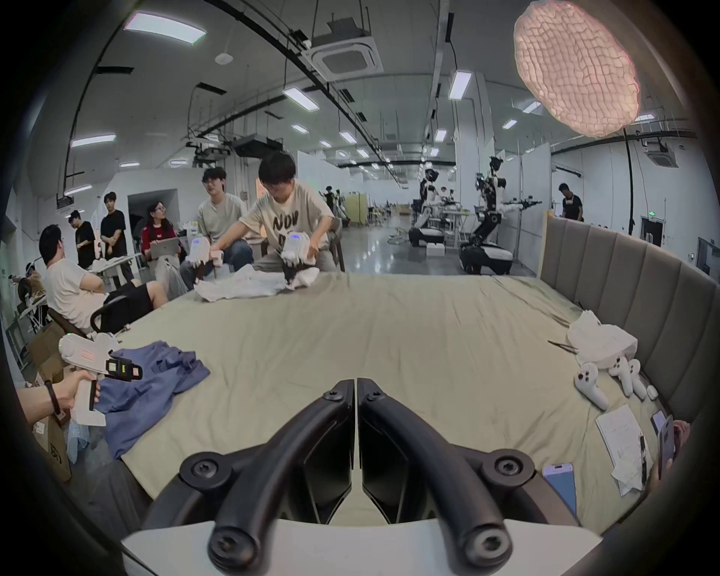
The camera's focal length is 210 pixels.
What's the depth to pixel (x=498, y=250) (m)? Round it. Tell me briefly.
Depth: 2.3 m.
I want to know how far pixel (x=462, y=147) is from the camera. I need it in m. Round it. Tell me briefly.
Roughly 4.5 m from the viewpoint.
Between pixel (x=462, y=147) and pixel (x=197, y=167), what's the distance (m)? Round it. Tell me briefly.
8.2 m or so.
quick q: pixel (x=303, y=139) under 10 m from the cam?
Yes.
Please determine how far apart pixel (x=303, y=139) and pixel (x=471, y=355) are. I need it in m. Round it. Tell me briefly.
Looks like 8.4 m.
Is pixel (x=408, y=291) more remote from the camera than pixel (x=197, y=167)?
No.
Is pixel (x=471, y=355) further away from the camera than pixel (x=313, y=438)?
Yes.
